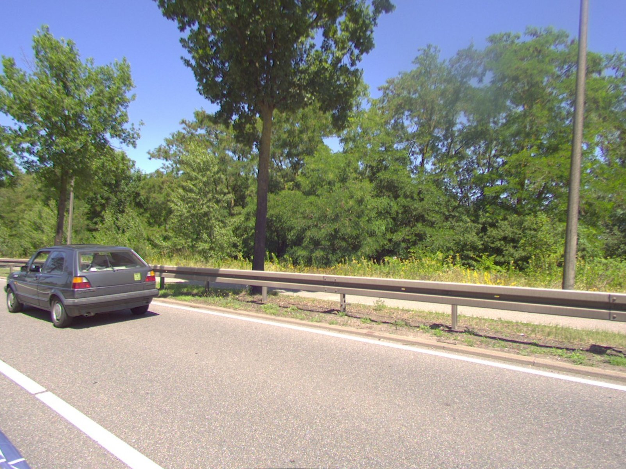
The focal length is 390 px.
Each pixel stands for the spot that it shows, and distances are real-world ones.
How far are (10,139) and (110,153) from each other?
11.4 ft

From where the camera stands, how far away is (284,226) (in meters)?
19.5

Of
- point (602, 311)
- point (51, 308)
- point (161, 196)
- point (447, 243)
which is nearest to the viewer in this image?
point (602, 311)

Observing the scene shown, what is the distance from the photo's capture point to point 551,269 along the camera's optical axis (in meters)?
12.5

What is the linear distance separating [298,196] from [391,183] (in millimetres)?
4720

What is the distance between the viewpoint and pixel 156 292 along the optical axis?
19.9 feet

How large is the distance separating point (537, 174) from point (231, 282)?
1339 centimetres

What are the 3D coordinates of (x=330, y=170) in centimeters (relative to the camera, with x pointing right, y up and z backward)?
(90, 326, -2066)

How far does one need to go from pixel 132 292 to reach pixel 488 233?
1580cm

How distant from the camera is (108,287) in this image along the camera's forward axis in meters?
5.49

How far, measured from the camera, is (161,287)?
608cm

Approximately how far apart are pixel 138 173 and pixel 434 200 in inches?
1399

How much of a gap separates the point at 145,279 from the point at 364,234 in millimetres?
13955

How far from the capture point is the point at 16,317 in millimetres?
7513

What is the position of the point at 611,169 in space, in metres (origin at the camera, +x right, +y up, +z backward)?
(12.72, 2.69, -17.32)

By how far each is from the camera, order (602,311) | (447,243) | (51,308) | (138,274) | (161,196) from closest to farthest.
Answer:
(602,311), (138,274), (51,308), (447,243), (161,196)

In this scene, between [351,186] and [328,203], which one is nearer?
[328,203]

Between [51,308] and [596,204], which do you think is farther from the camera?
[596,204]

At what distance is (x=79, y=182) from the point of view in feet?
63.0

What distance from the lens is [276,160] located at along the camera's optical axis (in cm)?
2794

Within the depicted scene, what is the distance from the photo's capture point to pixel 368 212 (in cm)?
1761

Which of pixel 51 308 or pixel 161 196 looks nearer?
pixel 51 308

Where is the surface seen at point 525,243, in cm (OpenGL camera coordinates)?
(757, -30, -1435)
